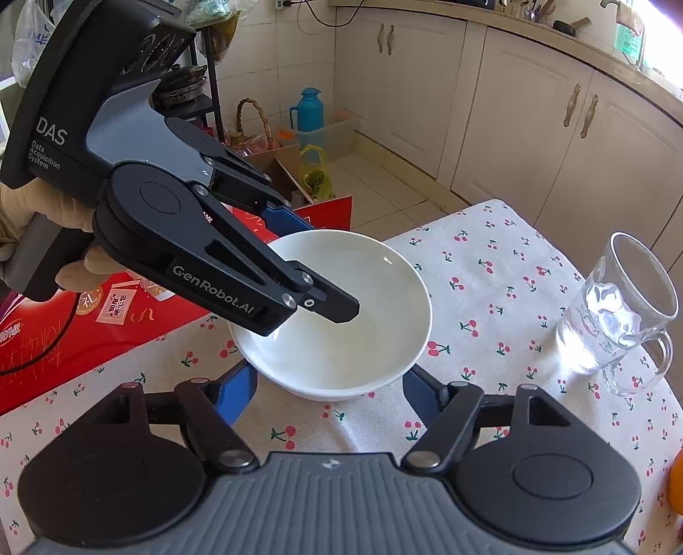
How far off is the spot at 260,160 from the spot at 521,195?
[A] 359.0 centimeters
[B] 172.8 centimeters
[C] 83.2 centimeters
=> C
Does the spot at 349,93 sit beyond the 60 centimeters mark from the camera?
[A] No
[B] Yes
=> B
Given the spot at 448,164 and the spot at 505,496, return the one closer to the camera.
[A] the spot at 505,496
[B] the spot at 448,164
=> A
